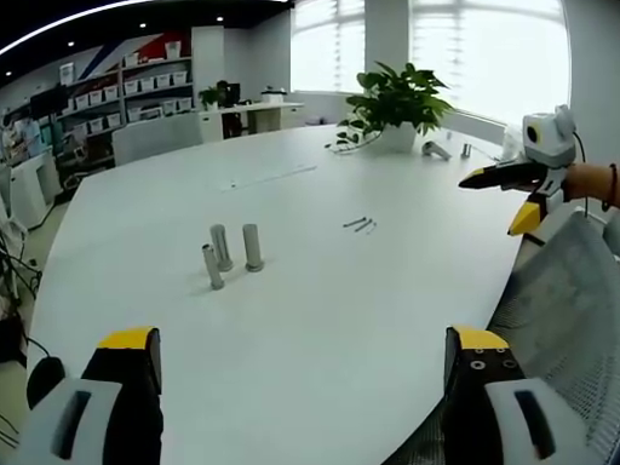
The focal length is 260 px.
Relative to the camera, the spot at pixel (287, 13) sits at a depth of 3.35 m.
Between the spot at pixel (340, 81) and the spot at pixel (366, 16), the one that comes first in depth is the spot at pixel (366, 16).
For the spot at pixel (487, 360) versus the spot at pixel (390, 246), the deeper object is the spot at pixel (390, 246).
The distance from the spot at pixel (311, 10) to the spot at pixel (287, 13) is 0.71 m.
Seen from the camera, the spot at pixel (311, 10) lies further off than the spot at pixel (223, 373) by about 2.73 m.
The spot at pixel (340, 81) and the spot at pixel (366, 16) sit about 1.06 m from each other.
